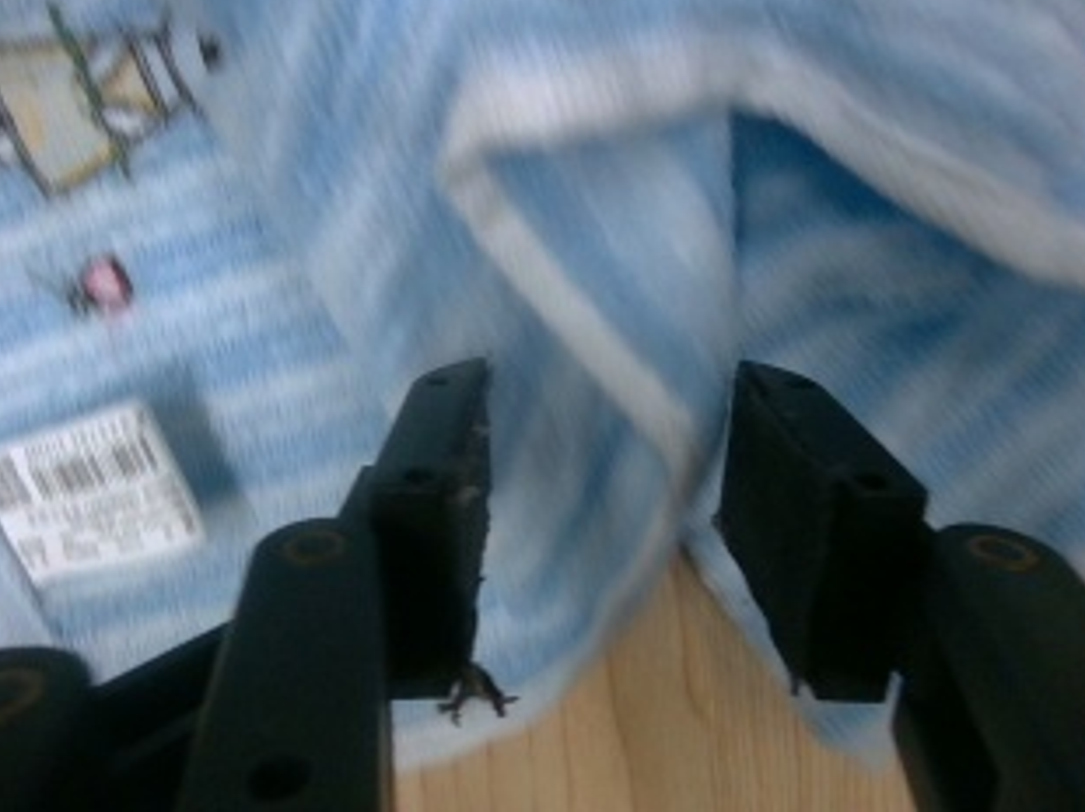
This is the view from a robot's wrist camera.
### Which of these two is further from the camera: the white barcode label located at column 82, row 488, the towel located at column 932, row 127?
the white barcode label

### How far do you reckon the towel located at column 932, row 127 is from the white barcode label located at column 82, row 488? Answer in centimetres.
about 15.1 centimetres

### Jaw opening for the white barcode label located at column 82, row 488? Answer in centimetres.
about 3.5 centimetres

